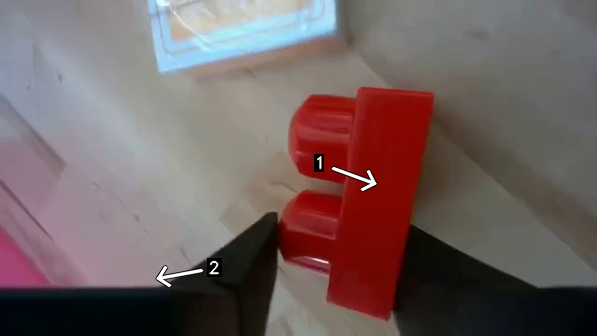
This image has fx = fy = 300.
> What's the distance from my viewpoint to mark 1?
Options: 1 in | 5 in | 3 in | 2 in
3 in
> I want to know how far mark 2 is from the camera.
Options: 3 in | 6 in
6 in
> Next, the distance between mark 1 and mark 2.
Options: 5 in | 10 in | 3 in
5 in
